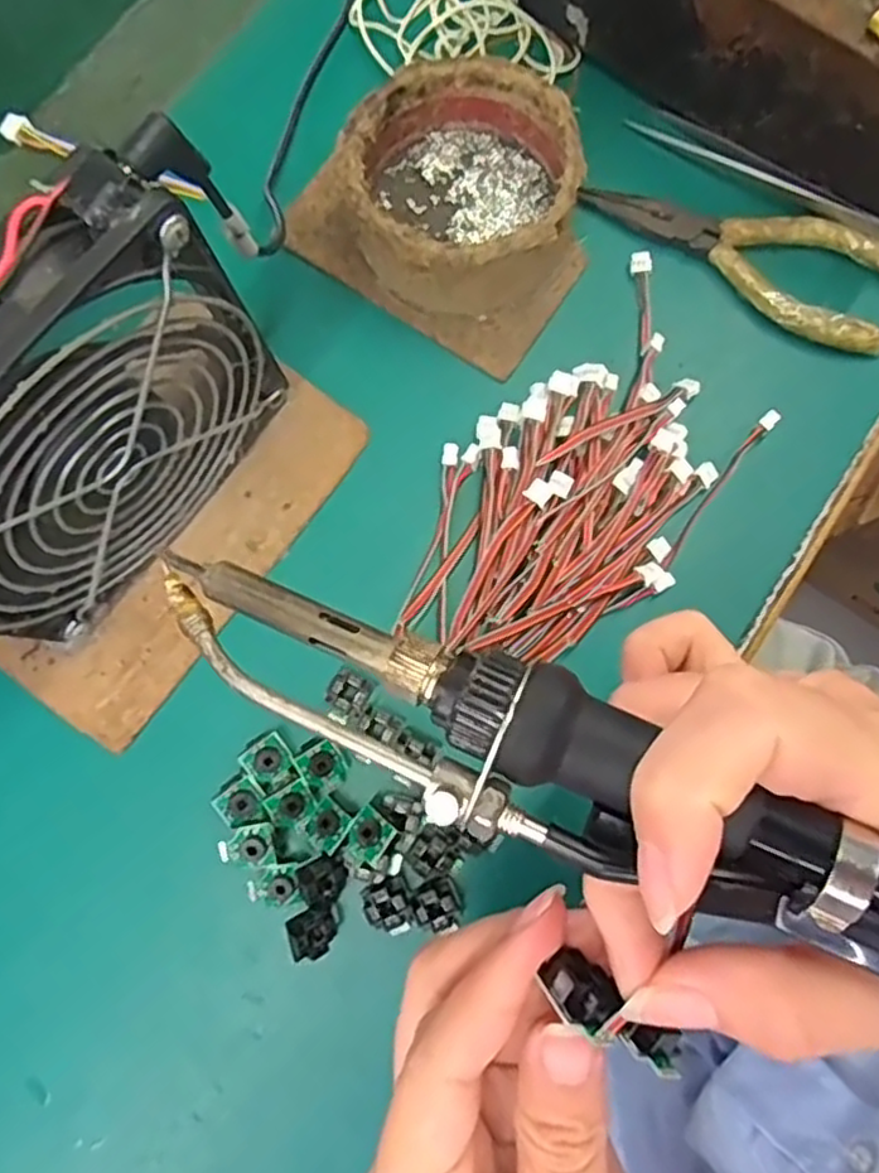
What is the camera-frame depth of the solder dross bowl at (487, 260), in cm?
29.2
